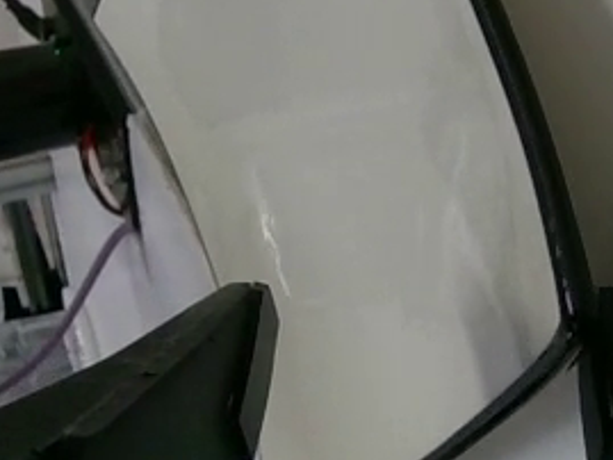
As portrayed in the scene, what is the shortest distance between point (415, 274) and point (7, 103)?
1.225 ft

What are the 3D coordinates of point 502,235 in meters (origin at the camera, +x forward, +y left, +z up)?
(0.163, -0.036, -0.001)

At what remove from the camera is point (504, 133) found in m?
0.152

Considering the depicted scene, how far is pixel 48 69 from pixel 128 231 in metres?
0.106

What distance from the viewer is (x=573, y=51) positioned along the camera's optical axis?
5.35 inches

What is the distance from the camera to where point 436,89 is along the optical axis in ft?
0.565

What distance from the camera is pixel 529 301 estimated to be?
0.515ft

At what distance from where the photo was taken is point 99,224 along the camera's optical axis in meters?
0.671

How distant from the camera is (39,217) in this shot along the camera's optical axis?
1413 millimetres

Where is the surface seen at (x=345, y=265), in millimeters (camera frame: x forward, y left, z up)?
(240, -11, -9)

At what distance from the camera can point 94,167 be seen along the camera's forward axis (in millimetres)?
546

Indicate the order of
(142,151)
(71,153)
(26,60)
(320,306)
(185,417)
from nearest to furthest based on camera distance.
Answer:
(185,417)
(320,306)
(142,151)
(26,60)
(71,153)

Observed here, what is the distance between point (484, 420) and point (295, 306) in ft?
0.425

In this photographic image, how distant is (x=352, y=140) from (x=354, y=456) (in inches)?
3.63

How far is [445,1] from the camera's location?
0.161 meters

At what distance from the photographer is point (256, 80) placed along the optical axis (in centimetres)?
26.5

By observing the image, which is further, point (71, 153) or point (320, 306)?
point (71, 153)

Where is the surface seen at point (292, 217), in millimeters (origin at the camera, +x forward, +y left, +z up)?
(266, 3, 4)

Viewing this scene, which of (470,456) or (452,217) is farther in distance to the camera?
(470,456)

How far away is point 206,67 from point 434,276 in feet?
0.459

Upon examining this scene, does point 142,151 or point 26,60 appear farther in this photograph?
point 26,60

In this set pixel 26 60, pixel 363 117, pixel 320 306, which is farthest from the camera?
pixel 26 60

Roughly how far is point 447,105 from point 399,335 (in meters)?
0.070
